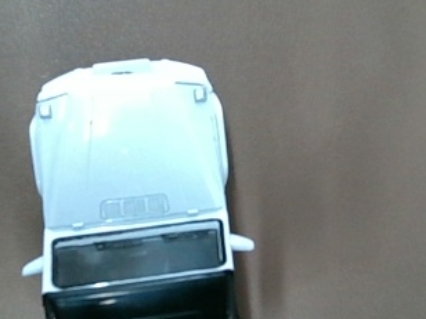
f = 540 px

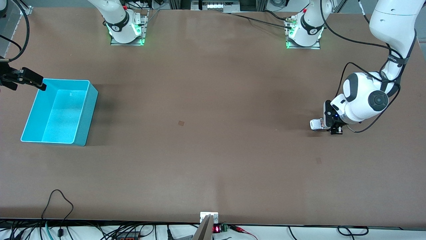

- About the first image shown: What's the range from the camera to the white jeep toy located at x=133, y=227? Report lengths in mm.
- 131 mm
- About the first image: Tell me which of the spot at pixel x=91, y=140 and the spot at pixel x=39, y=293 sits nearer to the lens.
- The spot at pixel x=91, y=140
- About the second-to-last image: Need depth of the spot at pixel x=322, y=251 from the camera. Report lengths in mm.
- 176 mm
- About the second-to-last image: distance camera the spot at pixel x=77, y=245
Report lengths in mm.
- 128 mm
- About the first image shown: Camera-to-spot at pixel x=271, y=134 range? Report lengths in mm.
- 170 mm
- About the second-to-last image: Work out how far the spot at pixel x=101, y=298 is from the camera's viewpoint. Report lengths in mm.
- 120 mm
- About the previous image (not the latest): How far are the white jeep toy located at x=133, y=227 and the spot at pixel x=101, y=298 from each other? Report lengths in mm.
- 19 mm
